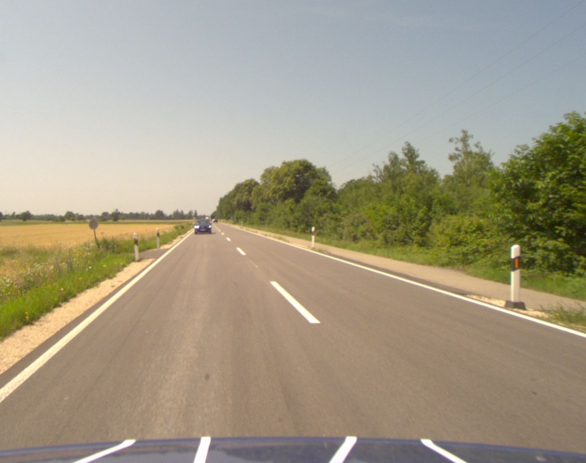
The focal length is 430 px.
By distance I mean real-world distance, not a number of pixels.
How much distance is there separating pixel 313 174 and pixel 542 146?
46.5 m

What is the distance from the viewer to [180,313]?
24.2 feet

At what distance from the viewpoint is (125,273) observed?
42.9 feet

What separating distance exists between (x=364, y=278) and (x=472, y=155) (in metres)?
51.5

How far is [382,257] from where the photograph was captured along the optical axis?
2177 centimetres

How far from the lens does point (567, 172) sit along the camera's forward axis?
1327 cm

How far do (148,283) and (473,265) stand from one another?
40.6ft

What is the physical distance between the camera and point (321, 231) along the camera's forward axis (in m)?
37.4

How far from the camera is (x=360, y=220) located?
31540 millimetres

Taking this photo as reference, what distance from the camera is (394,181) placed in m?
75.2

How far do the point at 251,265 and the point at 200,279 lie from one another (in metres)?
3.49

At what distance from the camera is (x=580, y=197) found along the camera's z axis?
12.6 meters

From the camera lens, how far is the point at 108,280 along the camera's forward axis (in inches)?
441

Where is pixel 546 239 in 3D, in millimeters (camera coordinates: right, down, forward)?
(6709, 202, 13627)

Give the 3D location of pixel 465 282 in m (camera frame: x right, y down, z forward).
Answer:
(4.86, 1.50, 14.21)

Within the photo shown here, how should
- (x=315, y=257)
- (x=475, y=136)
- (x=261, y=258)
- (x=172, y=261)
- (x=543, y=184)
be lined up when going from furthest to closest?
1. (x=475, y=136)
2. (x=315, y=257)
3. (x=261, y=258)
4. (x=172, y=261)
5. (x=543, y=184)

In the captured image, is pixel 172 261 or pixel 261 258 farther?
pixel 261 258

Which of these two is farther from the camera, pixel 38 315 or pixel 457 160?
pixel 457 160

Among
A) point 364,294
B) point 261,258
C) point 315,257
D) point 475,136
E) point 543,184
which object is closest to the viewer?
point 364,294

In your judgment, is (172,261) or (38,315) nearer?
(38,315)

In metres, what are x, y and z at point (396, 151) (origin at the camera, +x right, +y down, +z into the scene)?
(15.90, -13.38, 76.24)

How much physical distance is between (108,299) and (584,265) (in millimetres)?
12027

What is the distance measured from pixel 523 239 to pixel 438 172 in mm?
64064
